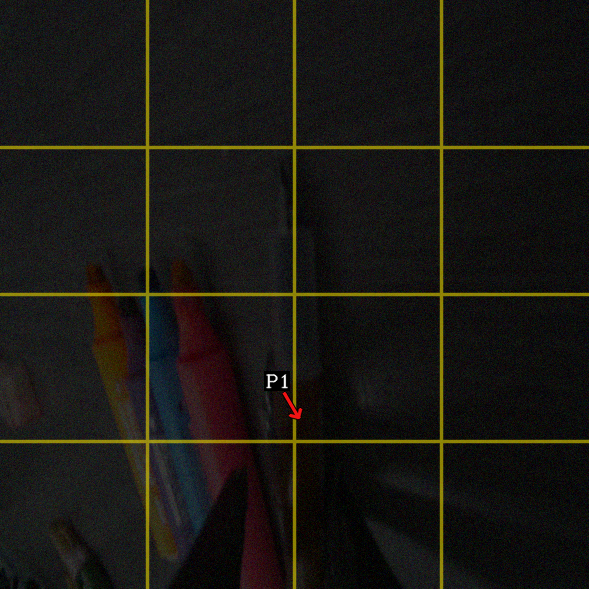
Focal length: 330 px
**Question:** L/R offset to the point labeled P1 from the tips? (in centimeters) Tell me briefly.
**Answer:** 0.3 cm to the right, approximately.

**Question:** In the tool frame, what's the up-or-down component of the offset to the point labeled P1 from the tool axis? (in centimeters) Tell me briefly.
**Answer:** I'd say 2.7 cm up.

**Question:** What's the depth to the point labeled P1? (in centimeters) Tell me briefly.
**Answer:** The point labeled P1 sits about 8.0 cm away.

